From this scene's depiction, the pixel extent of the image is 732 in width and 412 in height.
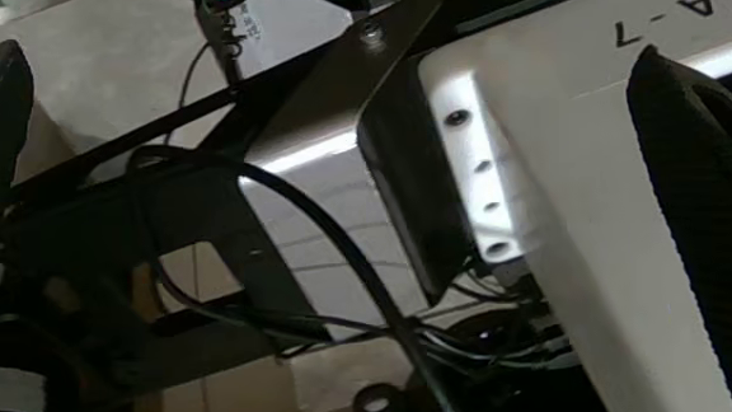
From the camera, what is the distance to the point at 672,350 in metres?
0.235

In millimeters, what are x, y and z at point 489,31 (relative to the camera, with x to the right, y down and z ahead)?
(47, -69, 326)

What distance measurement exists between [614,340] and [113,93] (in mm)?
1166

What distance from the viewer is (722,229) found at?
0.367 ft

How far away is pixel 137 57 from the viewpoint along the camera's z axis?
49.11 inches

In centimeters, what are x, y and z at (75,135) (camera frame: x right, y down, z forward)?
(-48.7, -11.8, 132.7)

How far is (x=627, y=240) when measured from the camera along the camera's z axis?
258 mm

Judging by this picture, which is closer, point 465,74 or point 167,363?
point 465,74

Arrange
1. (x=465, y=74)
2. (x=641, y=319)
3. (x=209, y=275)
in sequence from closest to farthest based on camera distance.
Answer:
1. (x=641, y=319)
2. (x=465, y=74)
3. (x=209, y=275)

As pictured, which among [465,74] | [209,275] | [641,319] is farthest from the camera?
[209,275]

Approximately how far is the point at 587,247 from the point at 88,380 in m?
0.252

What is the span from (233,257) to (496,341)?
17.2 centimetres

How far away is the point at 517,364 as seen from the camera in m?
0.486

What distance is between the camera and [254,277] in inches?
15.05

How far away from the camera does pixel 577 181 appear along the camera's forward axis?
275 mm

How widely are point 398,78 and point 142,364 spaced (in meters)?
0.203

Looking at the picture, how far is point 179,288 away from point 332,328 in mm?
77

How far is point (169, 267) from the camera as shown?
0.381 m

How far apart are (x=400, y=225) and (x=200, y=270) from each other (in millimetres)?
96

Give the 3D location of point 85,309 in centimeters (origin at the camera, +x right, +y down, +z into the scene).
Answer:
(-13.2, 4.8, 38.0)

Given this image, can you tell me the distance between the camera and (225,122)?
338mm

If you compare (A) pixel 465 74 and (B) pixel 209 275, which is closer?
(A) pixel 465 74

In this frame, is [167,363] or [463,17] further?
[167,363]
